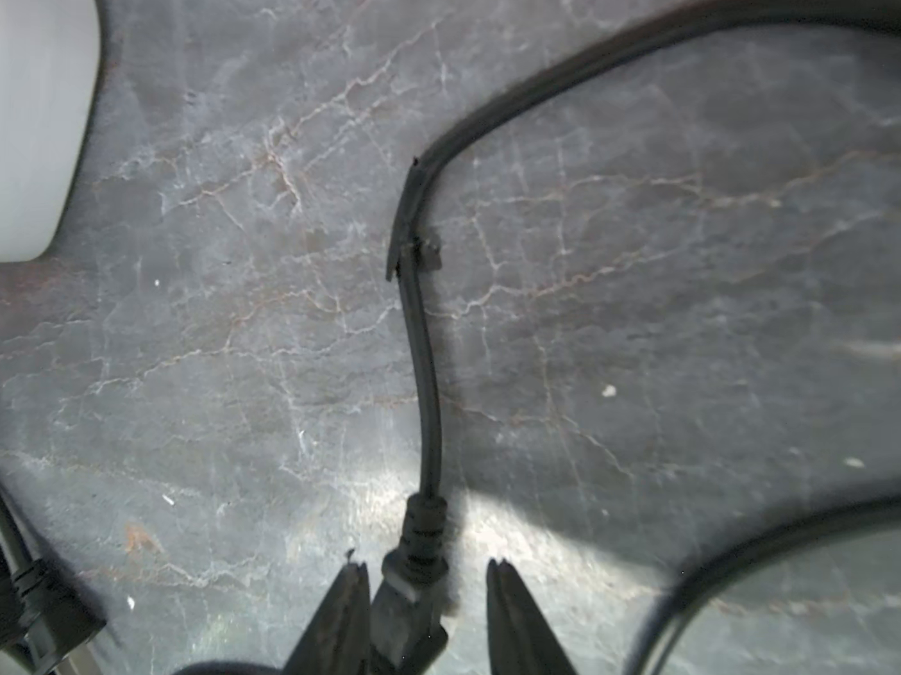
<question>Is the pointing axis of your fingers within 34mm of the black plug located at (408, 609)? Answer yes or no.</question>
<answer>yes</answer>
